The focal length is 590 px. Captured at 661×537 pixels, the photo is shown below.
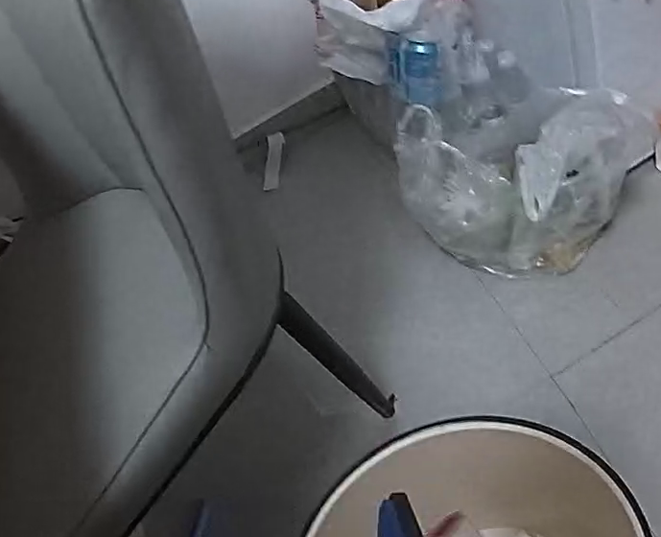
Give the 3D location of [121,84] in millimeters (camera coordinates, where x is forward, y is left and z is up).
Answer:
(330, 123, 115)

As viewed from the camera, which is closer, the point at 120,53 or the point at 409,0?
the point at 120,53

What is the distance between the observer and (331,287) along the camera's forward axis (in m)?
1.031

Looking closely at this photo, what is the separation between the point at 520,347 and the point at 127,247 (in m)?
0.572

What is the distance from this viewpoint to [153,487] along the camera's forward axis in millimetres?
452

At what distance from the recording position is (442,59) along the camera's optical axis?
2.785ft

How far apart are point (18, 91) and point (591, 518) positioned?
70.4cm

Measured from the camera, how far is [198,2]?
1057mm

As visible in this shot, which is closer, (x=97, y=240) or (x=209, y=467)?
(x=97, y=240)

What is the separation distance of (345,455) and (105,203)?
489 millimetres

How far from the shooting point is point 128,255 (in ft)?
1.915

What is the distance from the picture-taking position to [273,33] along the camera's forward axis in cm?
115.2

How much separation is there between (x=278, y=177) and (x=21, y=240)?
25.35 inches

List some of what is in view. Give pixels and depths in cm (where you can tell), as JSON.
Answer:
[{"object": "red-and-white wrapper", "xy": [453, 535]}, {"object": "grey chair", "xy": [99, 240], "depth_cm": 62.2}]

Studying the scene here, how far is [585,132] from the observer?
28.43 inches

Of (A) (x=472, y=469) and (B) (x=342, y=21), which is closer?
(A) (x=472, y=469)

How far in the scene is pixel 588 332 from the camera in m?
0.817

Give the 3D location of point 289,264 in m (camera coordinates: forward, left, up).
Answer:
(1.099, 0.076, 0.008)
